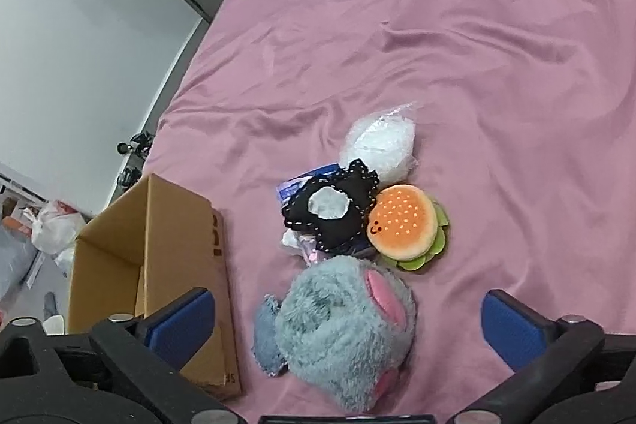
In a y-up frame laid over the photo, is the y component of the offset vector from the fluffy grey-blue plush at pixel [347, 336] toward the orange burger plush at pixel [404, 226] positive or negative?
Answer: positive
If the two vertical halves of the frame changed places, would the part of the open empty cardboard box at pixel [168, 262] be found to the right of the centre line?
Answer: yes
